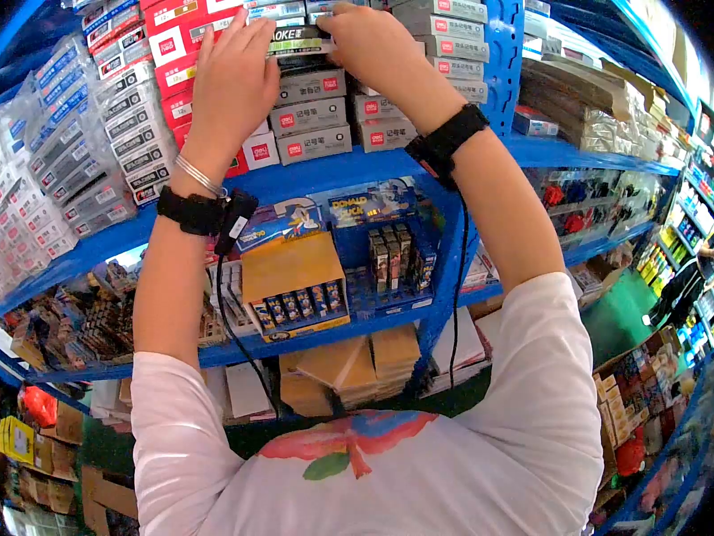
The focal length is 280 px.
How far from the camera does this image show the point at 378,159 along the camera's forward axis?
0.35 m

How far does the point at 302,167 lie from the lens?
1.084 feet

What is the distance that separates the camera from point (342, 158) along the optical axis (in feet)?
1.09

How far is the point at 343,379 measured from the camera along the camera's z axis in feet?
2.91

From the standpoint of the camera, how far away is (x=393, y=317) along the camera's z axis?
67.5 centimetres

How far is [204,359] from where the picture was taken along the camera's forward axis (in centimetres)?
62.8

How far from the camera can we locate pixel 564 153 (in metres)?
0.45

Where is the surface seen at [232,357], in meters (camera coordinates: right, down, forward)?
(-0.327, 0.233, 0.645)

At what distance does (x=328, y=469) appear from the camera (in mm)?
221

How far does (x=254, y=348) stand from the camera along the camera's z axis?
0.64 metres

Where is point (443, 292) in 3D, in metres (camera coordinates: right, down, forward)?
(0.228, 0.062, 0.697)
